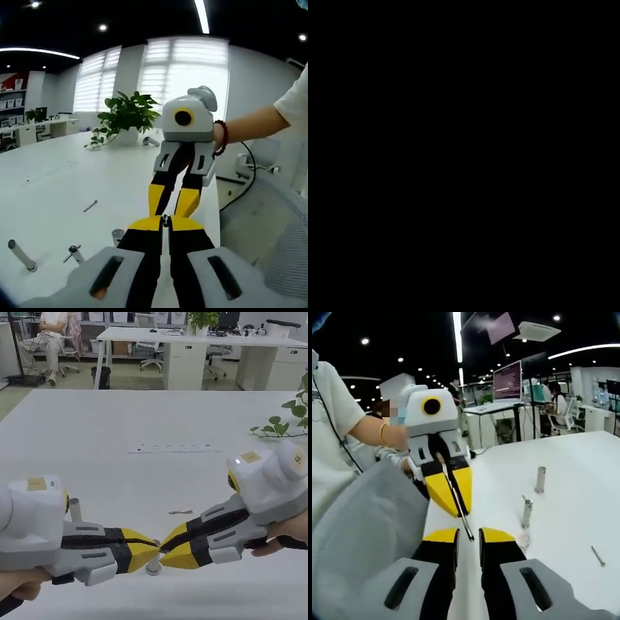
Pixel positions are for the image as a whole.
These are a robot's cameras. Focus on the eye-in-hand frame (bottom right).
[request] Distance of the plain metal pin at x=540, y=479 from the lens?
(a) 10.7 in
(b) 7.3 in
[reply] a
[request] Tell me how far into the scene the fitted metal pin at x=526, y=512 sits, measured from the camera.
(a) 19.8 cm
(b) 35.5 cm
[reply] a
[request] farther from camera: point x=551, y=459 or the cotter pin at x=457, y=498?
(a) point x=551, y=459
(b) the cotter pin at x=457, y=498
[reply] a
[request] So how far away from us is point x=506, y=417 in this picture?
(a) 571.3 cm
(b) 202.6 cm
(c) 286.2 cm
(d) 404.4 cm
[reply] b
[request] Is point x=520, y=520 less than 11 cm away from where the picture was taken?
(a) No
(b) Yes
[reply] a
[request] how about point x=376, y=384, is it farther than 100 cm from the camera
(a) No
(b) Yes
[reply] b
